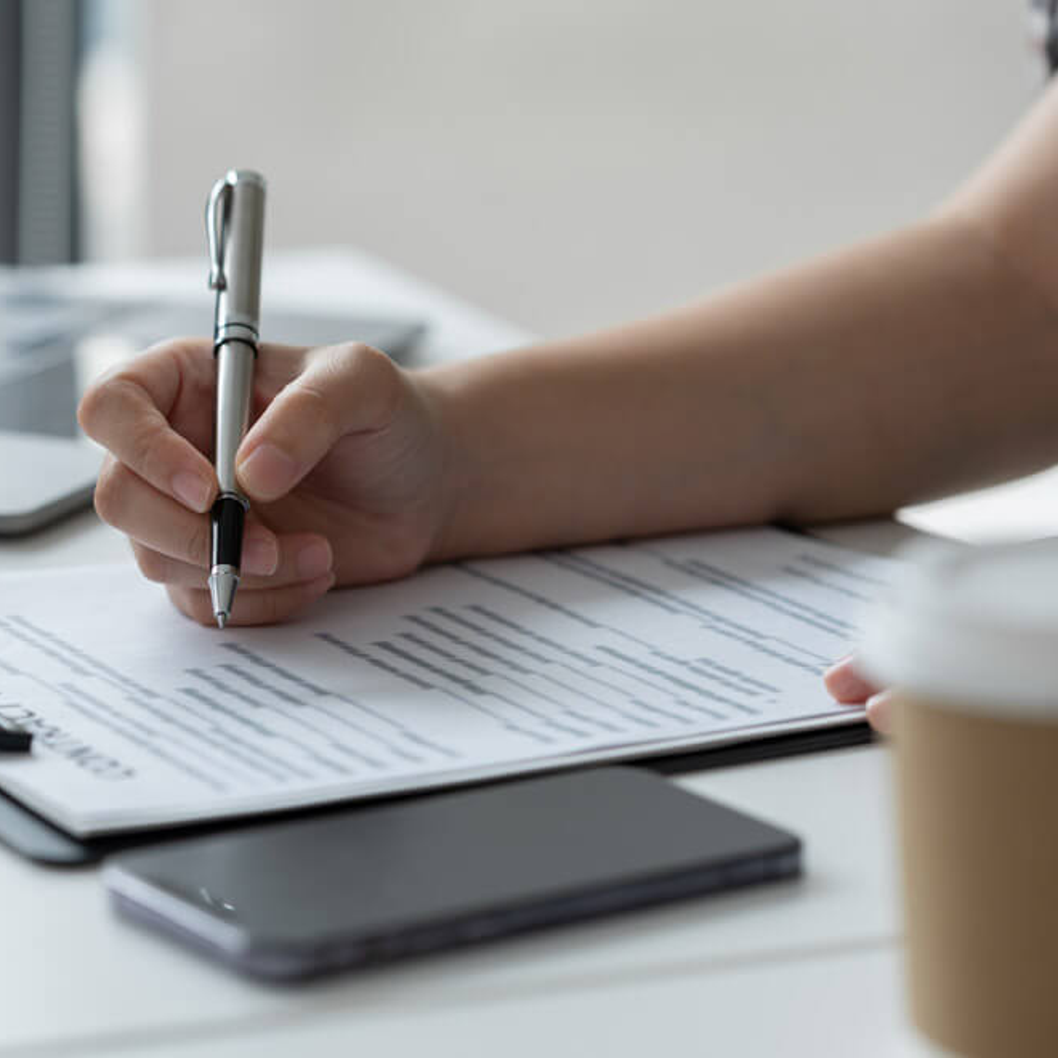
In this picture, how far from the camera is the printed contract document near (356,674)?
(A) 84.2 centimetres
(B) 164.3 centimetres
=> (A) 84.2 centimetres
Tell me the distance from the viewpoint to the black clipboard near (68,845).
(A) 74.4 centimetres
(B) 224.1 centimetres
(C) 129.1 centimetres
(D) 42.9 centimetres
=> (A) 74.4 centimetres
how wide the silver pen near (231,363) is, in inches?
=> 0.4 inches
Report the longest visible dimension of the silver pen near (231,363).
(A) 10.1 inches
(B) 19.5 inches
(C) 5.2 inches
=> (C) 5.2 inches
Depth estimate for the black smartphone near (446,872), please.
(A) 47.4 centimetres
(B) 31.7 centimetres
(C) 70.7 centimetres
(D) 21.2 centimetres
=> (C) 70.7 centimetres
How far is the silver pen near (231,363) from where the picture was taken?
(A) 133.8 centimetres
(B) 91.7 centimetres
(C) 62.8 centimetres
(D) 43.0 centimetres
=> (B) 91.7 centimetres
